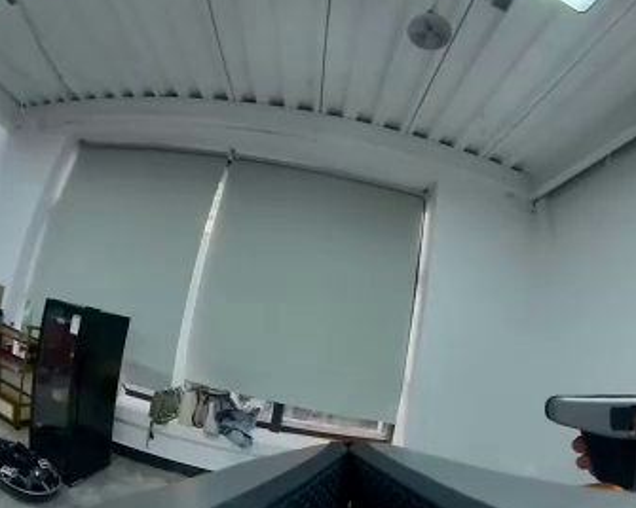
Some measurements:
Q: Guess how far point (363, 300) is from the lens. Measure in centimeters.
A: approximately 220cm
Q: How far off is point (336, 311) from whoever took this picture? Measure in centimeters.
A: approximately 218cm
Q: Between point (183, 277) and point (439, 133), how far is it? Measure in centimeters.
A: approximately 243cm
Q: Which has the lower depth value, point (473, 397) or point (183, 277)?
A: point (473, 397)
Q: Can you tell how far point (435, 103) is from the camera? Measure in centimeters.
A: approximately 198cm
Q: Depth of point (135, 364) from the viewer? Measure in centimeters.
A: approximately 205cm
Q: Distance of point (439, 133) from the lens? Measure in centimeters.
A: approximately 226cm
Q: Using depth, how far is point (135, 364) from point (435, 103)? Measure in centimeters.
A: approximately 311cm
